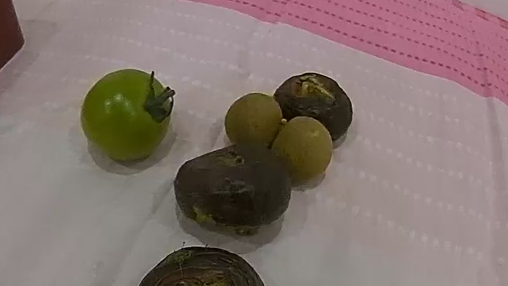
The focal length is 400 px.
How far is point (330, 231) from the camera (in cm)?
14.6
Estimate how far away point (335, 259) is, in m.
0.140
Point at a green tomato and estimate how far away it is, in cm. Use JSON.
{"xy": [125, 116], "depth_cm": 14.6}
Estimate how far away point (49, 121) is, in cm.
18.2
